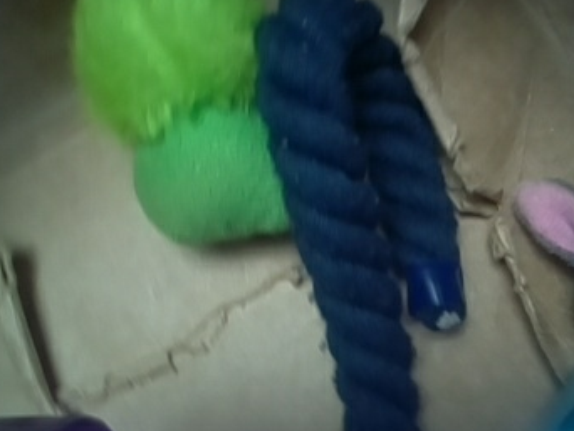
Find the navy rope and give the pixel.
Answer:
(380, 351)

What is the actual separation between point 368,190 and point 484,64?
0.06m

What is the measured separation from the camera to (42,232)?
0.14m

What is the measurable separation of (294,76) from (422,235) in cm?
4.4

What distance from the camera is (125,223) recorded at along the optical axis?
0.458 feet

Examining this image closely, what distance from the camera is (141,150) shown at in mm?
114

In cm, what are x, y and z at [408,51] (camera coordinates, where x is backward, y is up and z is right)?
(-12.4, 3.7, 2.7)

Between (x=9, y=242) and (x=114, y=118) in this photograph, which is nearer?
(x=114, y=118)

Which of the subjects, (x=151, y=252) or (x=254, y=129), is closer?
(x=254, y=129)

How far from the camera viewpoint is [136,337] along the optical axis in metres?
0.13

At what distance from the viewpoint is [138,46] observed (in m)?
0.10

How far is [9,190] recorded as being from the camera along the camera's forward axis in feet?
0.47

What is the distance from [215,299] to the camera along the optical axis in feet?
0.44

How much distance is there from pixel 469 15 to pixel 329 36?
6.2 cm

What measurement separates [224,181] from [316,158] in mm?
20

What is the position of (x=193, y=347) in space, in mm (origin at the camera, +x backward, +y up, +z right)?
(-131, -31, -22)

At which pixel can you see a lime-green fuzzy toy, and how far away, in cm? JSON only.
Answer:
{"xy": [178, 83], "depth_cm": 10.6}

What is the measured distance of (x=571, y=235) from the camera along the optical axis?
0.391ft
